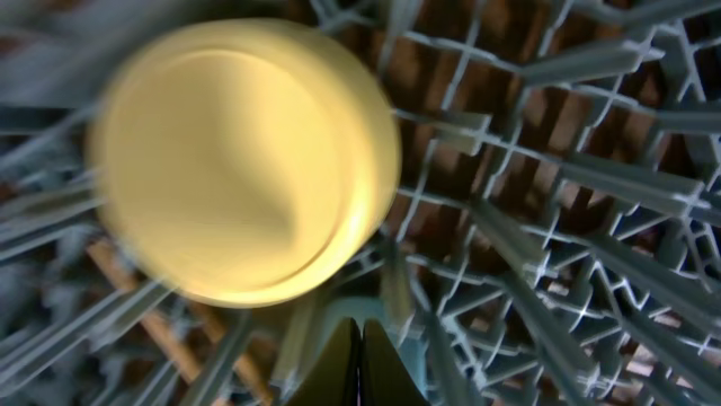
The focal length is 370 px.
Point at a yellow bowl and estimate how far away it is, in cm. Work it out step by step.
Pixel: (246, 146)
Opposite edges: (140, 54), (346, 260)
Apparent size = √((346 - 140)² + (260 - 54)²) = 291 px
Real size ≈ 9.7 cm
Depth = focal length · real size / apparent size = 370 · 9.7 / 291 = 12.3 cm
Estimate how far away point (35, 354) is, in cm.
21.1
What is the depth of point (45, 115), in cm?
19.7
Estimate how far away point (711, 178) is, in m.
0.196
